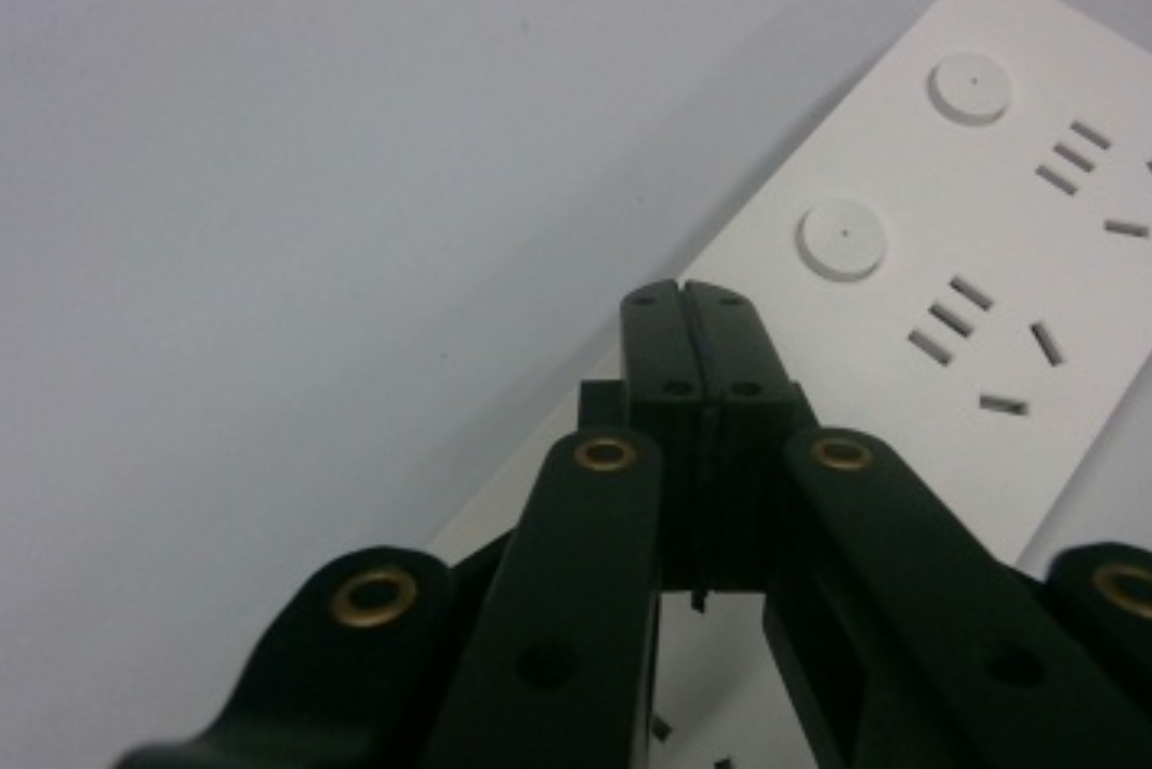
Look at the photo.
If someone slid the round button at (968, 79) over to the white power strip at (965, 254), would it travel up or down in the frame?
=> down
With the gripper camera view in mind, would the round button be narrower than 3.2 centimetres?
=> yes
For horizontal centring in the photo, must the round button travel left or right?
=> left
